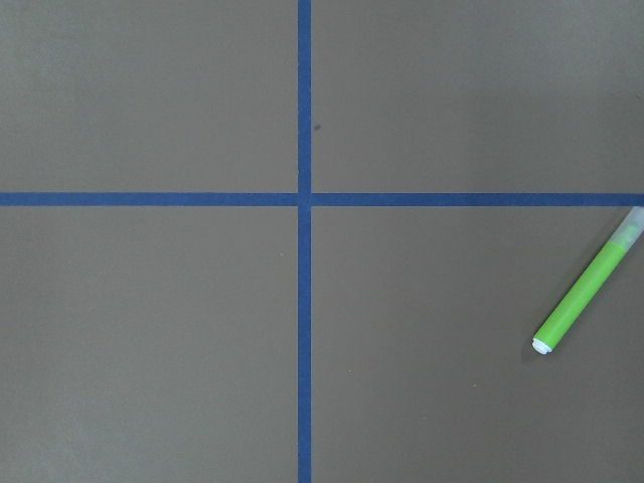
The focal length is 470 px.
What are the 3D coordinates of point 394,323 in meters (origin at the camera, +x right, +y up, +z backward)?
(0.056, -0.062, -0.360)

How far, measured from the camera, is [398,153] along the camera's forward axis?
36.0 cm

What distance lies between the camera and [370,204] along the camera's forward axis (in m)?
0.360

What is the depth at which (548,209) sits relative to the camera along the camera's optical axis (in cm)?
36.1

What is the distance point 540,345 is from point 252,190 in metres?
0.246

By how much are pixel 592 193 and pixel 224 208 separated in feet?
0.933

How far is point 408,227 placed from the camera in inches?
14.18

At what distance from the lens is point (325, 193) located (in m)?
0.360

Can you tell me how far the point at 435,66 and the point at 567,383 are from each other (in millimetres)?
266

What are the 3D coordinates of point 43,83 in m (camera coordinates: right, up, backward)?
(-0.214, 0.124, -0.358)

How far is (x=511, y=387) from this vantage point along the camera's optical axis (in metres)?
0.360

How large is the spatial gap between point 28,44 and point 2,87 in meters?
0.038

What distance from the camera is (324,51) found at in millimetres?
360

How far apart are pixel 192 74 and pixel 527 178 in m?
0.270

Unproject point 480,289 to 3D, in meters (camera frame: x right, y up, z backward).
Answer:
(0.122, -0.035, -0.360)

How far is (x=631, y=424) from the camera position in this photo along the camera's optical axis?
36.1cm

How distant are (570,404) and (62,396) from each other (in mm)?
391

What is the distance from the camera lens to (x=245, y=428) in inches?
14.10
